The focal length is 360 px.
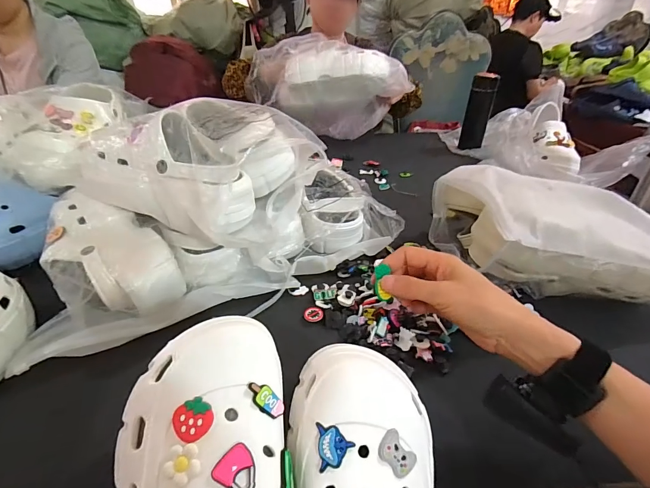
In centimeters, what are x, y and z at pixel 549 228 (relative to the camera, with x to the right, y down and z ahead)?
(24.6, -1.7, 39.7)

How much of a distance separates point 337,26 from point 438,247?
0.850 m

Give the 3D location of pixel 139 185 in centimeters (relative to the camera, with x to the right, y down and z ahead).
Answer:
(-23.0, -7.3, 44.9)

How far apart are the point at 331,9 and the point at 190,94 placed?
5.209 feet

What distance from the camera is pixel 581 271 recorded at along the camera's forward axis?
0.425 meters

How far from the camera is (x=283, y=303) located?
501 millimetres

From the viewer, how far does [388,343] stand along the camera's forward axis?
0.431 metres

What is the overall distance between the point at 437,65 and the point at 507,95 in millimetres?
877

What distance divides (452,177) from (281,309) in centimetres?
29.6

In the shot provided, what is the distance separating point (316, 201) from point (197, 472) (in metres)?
0.394

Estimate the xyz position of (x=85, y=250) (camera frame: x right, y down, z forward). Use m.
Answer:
(-0.292, 0.008, 0.441)

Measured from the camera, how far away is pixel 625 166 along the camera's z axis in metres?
0.715

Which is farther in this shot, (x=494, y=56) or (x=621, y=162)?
(x=494, y=56)

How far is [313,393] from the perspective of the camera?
26.0 centimetres

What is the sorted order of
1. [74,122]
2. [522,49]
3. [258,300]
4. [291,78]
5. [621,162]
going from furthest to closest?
[522,49] → [291,78] → [621,162] → [74,122] → [258,300]

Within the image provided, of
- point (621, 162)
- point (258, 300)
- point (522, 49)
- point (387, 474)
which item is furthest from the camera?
point (522, 49)

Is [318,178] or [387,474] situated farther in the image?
[318,178]

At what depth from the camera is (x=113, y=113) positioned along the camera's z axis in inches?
25.43

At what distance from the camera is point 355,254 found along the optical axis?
571 millimetres

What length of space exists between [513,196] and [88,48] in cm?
122.3

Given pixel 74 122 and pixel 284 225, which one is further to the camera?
pixel 74 122

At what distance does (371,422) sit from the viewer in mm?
252

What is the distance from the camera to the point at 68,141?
1.767 feet
